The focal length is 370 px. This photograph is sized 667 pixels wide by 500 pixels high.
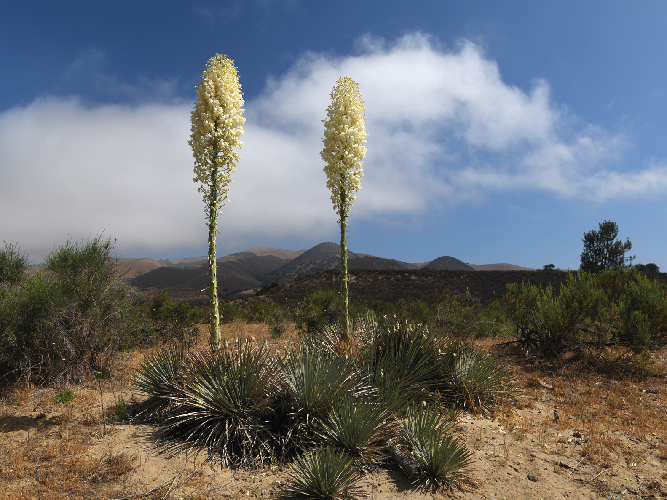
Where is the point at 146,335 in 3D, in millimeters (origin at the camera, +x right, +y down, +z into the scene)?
(-4339, 1979, 8633)

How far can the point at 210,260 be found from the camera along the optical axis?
4.71m

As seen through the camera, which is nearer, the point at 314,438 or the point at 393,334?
the point at 314,438

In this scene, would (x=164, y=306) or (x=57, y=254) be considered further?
(x=164, y=306)

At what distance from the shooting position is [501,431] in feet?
15.4

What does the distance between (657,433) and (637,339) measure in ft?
11.0

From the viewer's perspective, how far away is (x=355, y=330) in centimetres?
634

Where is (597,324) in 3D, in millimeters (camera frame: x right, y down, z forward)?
(5823, 1646, 8183)

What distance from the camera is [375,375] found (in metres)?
4.75

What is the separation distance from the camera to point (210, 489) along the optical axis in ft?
11.3

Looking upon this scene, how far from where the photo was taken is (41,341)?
6107 mm

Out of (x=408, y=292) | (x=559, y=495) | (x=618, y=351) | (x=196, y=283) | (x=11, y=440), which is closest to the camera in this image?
(x=559, y=495)

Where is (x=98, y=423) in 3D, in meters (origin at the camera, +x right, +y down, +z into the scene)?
(-3.00, 2.22, 4.73)

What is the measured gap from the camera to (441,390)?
554 cm

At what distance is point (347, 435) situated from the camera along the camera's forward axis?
3.69 metres

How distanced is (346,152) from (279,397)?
12.8 feet

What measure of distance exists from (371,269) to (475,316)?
76.8ft

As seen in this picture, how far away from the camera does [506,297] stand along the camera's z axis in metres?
11.2

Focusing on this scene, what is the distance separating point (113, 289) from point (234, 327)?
571 centimetres

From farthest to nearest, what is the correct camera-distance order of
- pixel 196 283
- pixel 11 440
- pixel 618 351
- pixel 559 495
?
pixel 196 283, pixel 618 351, pixel 11 440, pixel 559 495

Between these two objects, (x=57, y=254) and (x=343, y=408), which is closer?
(x=343, y=408)

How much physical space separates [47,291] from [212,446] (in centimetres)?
418

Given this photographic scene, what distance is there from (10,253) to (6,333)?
9.36 ft
